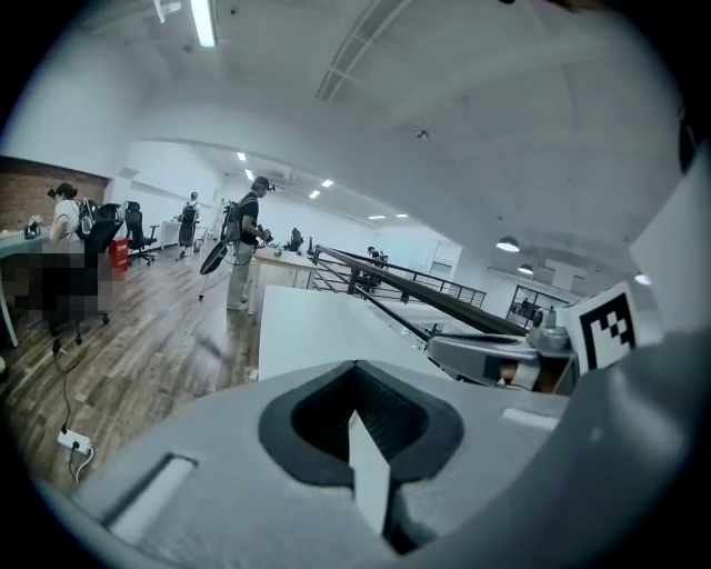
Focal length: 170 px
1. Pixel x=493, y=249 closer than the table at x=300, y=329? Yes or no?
no
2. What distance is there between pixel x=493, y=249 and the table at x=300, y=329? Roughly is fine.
694 centimetres
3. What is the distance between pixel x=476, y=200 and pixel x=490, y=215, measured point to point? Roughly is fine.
76 centimetres
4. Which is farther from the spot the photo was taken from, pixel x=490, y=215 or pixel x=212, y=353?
pixel x=490, y=215
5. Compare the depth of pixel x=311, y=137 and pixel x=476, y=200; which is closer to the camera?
pixel x=311, y=137
